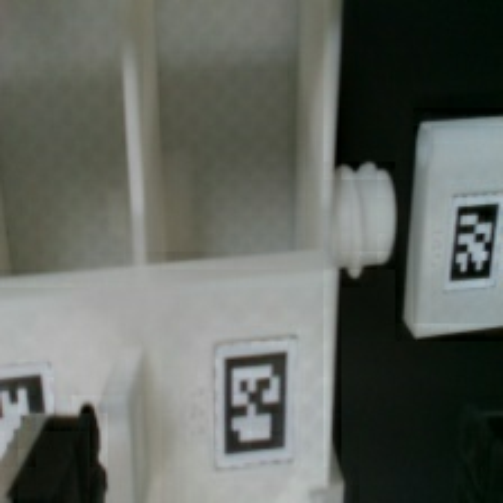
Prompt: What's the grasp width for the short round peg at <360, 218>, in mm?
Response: About 23 millimetres.

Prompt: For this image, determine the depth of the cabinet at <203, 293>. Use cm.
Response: About 11.9 centimetres.

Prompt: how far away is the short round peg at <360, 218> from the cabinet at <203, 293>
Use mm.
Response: About 59 millimetres.

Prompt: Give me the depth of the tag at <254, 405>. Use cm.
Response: About 12.7 centimetres.

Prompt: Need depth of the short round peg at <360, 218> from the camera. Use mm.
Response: About 131 millimetres.

